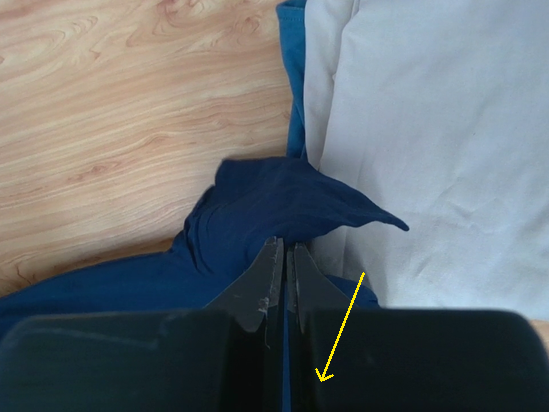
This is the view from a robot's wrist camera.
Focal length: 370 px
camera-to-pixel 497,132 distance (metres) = 0.226
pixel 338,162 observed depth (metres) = 0.235
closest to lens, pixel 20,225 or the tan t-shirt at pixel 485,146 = tan t-shirt at pixel 485,146
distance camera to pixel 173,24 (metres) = 0.295
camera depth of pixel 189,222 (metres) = 0.311
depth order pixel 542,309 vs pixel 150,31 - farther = pixel 150,31
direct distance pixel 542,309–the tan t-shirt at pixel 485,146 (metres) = 0.111
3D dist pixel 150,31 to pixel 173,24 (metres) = 0.020
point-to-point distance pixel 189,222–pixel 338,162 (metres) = 0.142
